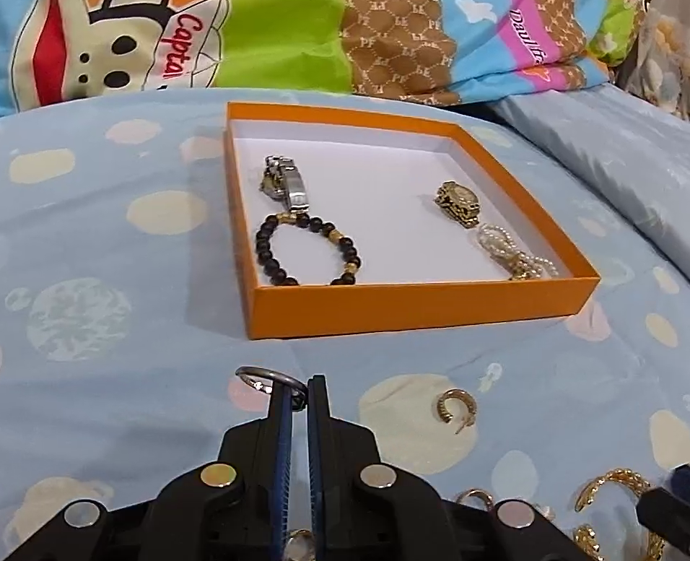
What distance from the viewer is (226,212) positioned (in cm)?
25.3

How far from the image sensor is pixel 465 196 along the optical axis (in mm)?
299

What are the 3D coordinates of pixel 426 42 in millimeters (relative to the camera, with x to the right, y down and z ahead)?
(103, -278, 466)

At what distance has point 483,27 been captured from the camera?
500mm

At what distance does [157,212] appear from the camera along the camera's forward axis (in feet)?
0.786

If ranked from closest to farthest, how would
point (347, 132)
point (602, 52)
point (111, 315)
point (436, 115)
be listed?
1. point (111, 315)
2. point (347, 132)
3. point (436, 115)
4. point (602, 52)

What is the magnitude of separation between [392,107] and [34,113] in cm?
35.7

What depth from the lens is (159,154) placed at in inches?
11.28

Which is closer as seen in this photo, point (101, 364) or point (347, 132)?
point (101, 364)

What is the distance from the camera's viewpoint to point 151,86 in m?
0.357

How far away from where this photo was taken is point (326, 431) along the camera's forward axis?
0.291 feet

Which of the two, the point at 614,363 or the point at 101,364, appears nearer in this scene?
the point at 101,364

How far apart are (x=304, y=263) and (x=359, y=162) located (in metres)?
0.136

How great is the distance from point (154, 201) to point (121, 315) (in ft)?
0.301

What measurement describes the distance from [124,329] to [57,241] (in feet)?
0.254

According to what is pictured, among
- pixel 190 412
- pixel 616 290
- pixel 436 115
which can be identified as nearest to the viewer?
pixel 190 412

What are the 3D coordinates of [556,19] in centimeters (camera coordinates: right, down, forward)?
(37.5, -43.9, 60.4)

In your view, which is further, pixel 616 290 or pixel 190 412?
pixel 616 290

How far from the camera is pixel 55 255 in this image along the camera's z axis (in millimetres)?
196

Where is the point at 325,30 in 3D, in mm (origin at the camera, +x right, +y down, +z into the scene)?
(-16, -271, 430)

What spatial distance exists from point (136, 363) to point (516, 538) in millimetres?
157

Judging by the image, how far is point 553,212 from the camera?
359 millimetres

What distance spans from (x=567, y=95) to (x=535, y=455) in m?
0.635
